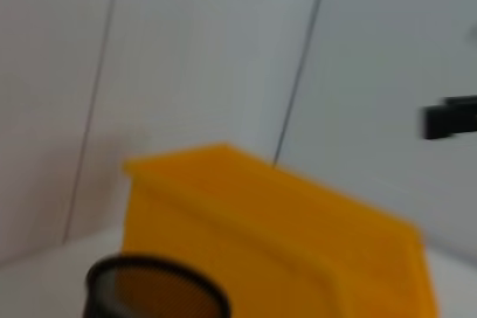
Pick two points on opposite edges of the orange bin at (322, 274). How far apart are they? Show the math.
Actual size ≈ 22.2 cm
Opposite edges: (124, 250), (422, 250)
Size in the image = 422 - 124 = 298 px
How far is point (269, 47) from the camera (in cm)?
84.1
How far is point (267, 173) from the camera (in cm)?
60.2
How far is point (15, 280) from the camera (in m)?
0.564
